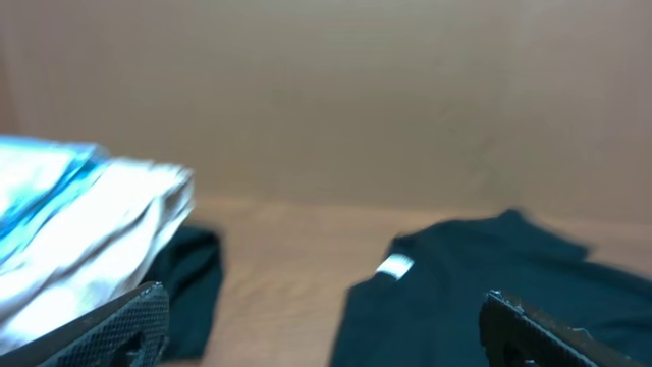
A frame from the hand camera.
Query: From the fingertips, how would one move along the gripper's axes to arrive at the dark fabric at (409, 326)?
Result: 9.0 cm right, then 22.9 cm down, then 18.7 cm forward
